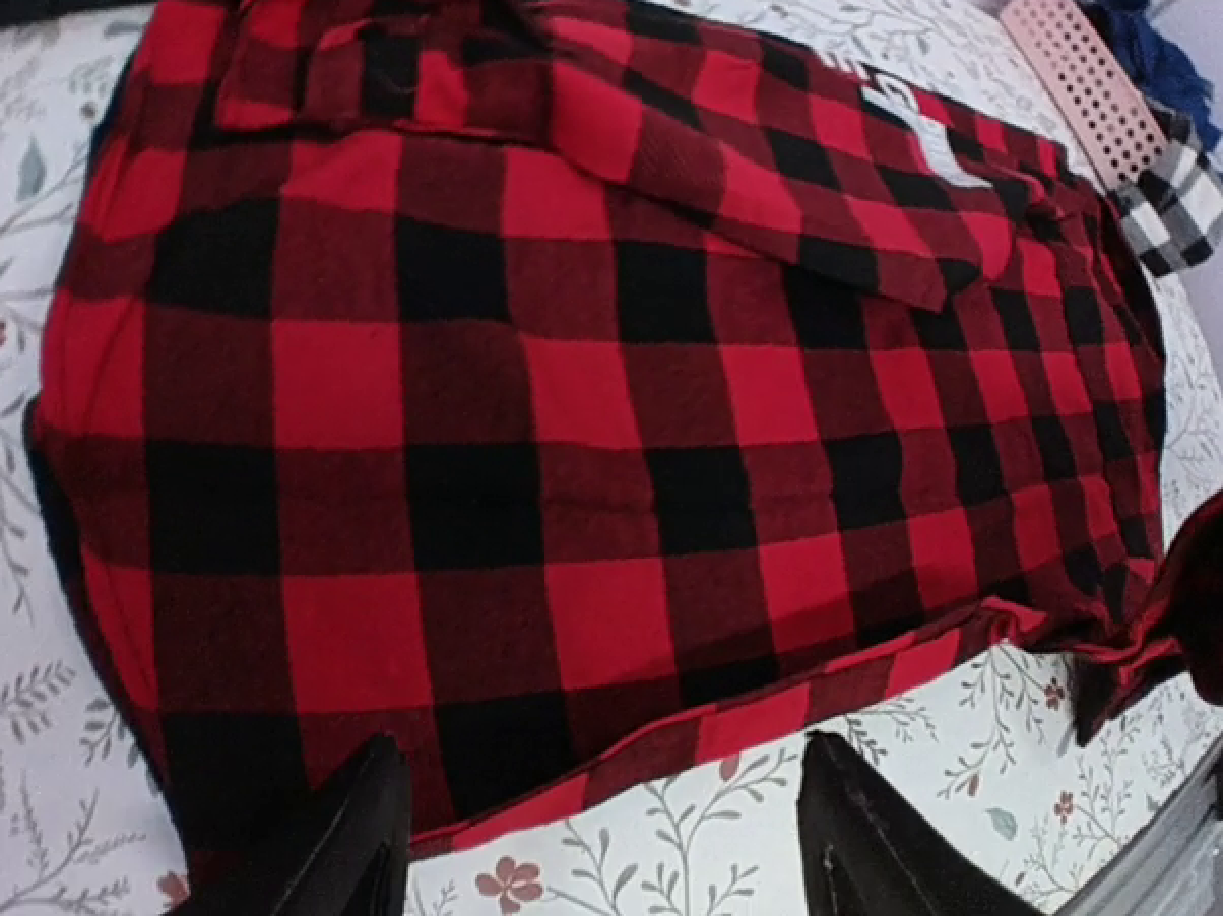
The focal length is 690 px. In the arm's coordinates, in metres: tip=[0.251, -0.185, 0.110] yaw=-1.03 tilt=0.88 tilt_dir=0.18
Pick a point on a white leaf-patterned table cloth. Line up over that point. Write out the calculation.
White leaf-patterned table cloth: pixel (66, 829)
Going straight down, the gripper lands at: (463, 717)
Offset right in the image ≈ -0.117 m
Offset up in the image ≈ -0.046 m
Image right, in the arm's axes = (cos(yaw), sin(yaw)) = (cos(-1.03), sin(-1.03)) = (0.515, -0.857)
Image up, in the arm's axes = (-sin(yaw), cos(yaw)) = (0.857, 0.515)
Move = offset right × image right + offset up × image up = -0.117 × (0.515, -0.857) + (-0.046) × (0.857, 0.515) = (-0.100, 0.077) m
Target = tip + move = (0.251, -0.185) + (-0.100, 0.077) = (0.151, -0.108) m
Distance to move = √((-0.100)² + 0.077²) = 0.126 m
Lined up before moving (within 0.02 m)? 0.126 ≥ 0.02, so no
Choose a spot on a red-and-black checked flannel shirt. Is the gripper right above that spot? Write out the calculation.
Red-and-black checked flannel shirt: pixel (565, 403)
Going straight down, the gripper lands at: (463, 717)
Offset right in the image ≈ 0.029 m
Offset up in the image ≈ 0.100 m
Image right, in the arm's axes = (cos(yaw), sin(yaw)) = (cos(-1.03), sin(-1.03)) = (0.515, -0.857)
Image up, in the arm's axes = (-sin(yaw), cos(yaw)) = (0.857, 0.515)
Move = offset right × image right + offset up × image up = 0.029 × (0.515, -0.857) + 0.100 × (0.857, 0.515) = (0.101, 0.027) m
Target = tip + move = (0.251, -0.185) + (0.101, 0.027) = (0.352, -0.158) m
Distance to move = √(0.101² + 0.027²) = 0.105 m
Lined up (within 0.02 m)? 0.105 ≥ 0.02, so no
